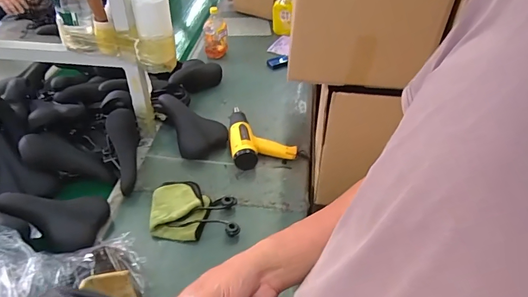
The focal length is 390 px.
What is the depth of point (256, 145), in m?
1.18
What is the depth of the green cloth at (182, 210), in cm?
101.5
